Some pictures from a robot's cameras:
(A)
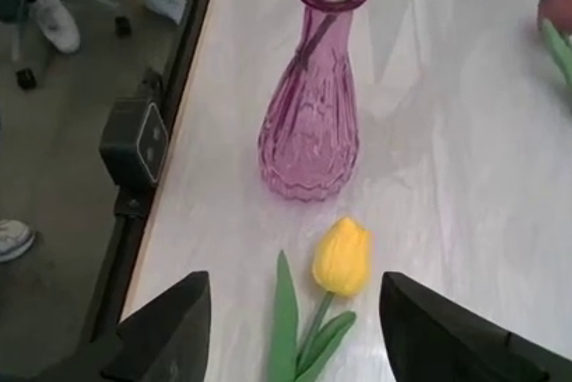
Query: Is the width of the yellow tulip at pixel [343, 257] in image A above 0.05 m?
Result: No.
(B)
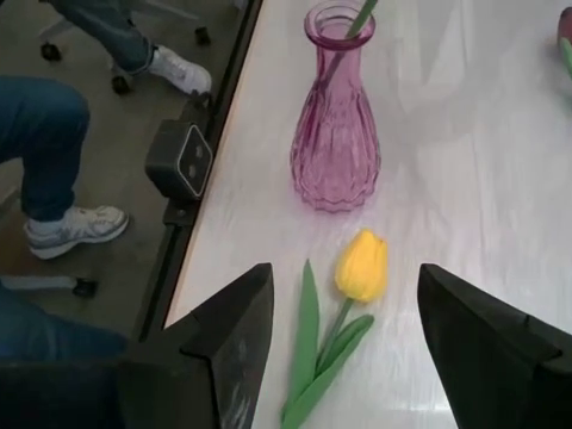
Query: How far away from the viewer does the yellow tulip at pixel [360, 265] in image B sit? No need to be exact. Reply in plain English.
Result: Close to 0.26 m.
